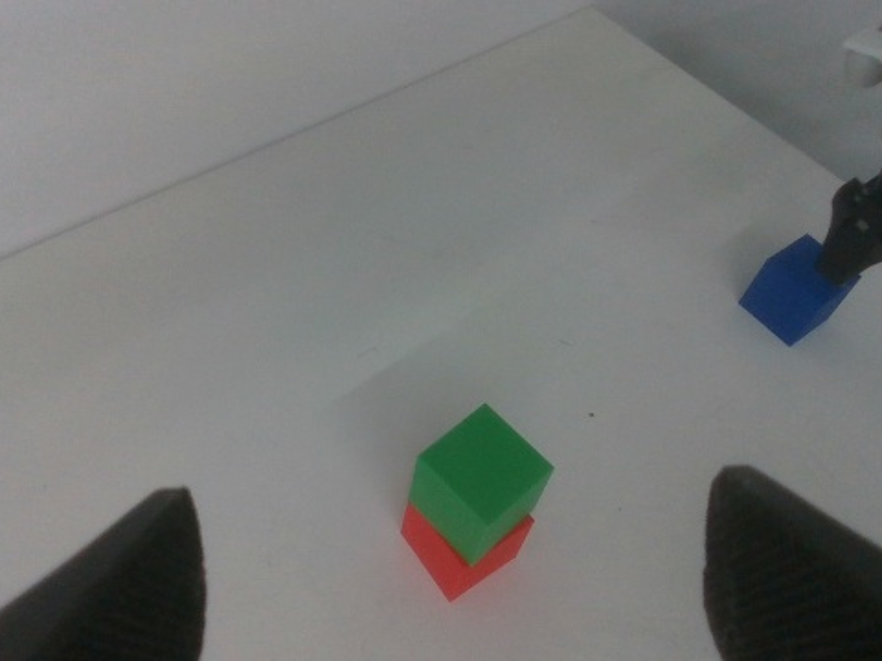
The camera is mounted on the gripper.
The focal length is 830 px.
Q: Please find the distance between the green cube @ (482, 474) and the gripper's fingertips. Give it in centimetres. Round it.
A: 29 centimetres
